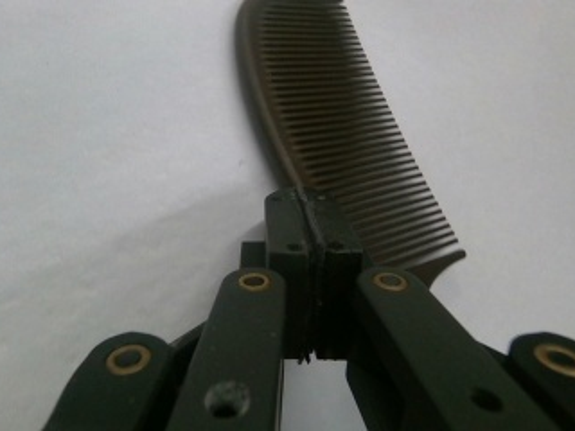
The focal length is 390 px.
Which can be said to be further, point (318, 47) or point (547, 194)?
point (547, 194)

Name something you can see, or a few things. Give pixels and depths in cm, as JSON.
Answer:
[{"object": "comb", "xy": [344, 135], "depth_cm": 11.8}]

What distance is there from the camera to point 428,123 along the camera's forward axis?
0.491 ft

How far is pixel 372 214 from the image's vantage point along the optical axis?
4.37 inches

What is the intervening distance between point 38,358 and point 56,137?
0.05 m

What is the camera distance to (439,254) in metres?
0.12

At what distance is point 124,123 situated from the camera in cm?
10.4

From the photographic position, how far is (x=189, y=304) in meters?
0.10

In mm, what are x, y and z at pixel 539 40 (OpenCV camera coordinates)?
(121, -84, 196)

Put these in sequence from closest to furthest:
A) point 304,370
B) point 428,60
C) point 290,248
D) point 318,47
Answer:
point 290,248 < point 304,370 < point 318,47 < point 428,60

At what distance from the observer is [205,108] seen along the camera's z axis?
0.377 feet

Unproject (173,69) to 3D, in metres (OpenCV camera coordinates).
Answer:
(-0.034, -0.044, 0.114)

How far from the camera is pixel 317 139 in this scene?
111 mm

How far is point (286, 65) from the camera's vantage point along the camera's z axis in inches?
4.58

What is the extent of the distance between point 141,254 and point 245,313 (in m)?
0.04

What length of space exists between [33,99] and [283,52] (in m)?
0.07

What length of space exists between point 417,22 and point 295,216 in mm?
121

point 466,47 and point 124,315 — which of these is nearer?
point 124,315
